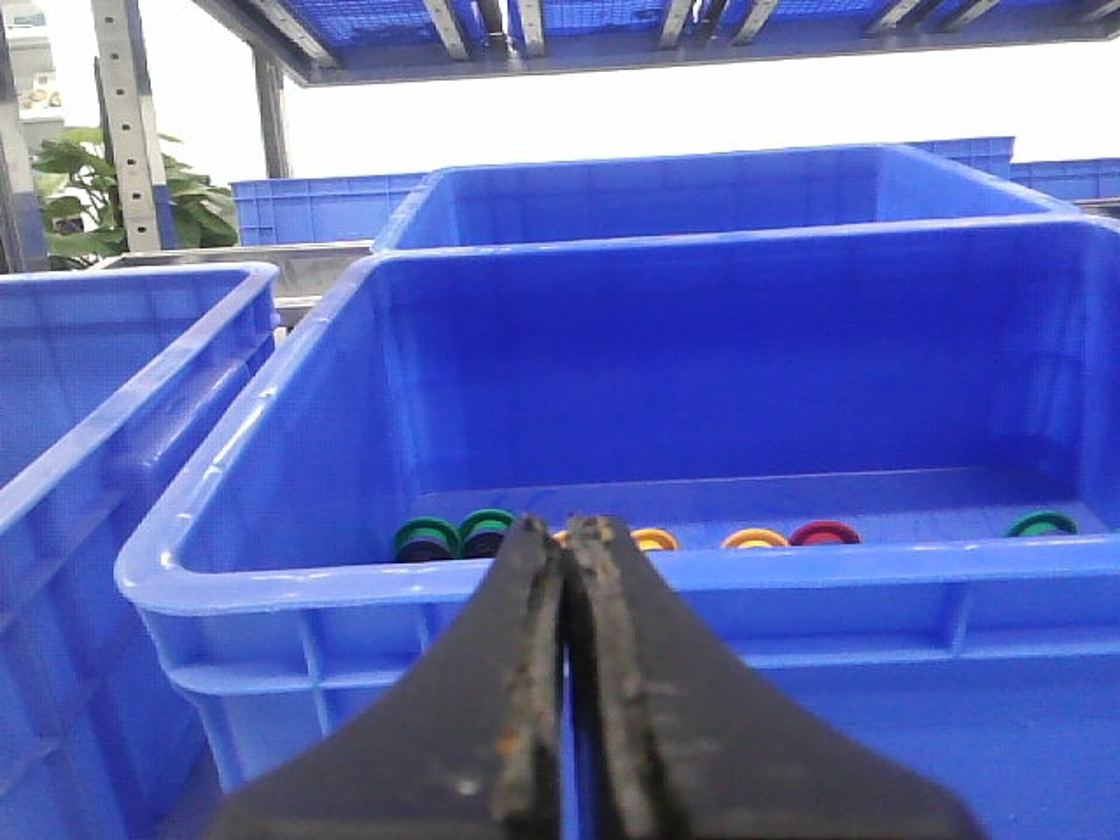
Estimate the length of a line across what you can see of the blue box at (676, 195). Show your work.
Actual size ≈ 42.9 cm
Edges: (397, 211), (993, 177)
Size in pixels = √((993 - 397)² + (211 - 177)²) = 597 px
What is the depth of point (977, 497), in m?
0.518
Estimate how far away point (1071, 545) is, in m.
0.210
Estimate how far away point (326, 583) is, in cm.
21.2
